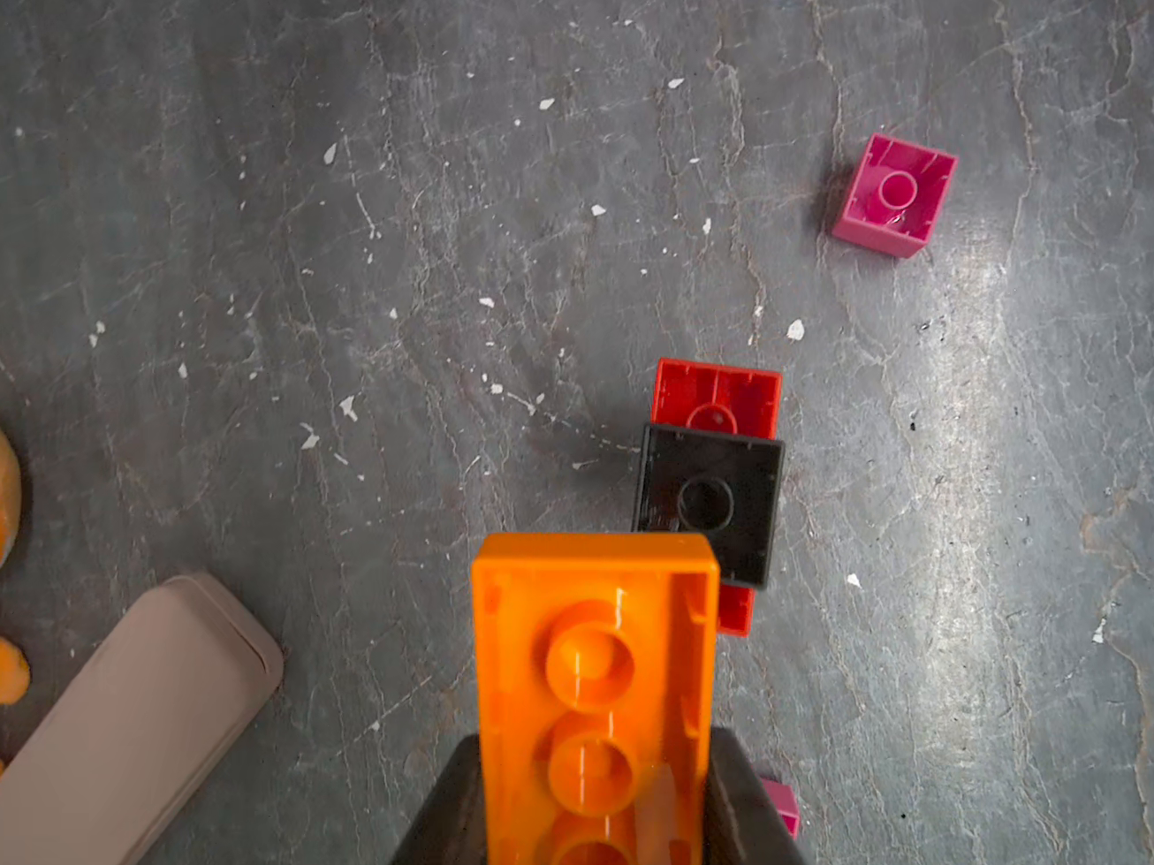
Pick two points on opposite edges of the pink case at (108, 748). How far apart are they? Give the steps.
Physical size ~ 7.1 cm
Edges: (55, 705), (181, 806)
Size in the image = sqrt((181 - 55)**2 + (806 - 705)**2) = 161 px
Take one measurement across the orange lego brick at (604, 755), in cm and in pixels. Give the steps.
Physical size ~ 3.0 cm
Edges: (482, 755), (708, 755)
Size in the image = 708 - 482 = 226 px
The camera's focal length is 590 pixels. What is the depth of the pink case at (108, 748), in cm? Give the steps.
Depth = focal length * physical size / size in the image = 590 * 7.1 / 161 = 26.0 cm
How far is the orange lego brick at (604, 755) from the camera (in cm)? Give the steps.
Depth = focal length * physical size / size in the image = 590 * 3.0 / 226 = 7.8 cm
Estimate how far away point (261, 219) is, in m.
0.281
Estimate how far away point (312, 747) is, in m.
0.277
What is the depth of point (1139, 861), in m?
0.224
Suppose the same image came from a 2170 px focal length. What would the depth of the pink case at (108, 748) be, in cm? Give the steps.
Depth = focal length * physical size / size in the image = 2170 * 7.1 / 161 = 95.7 cm
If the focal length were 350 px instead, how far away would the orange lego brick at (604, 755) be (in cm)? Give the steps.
Depth = focal length * physical size / size in the image = 350 * 3.0 / 226 = 4.6 cm
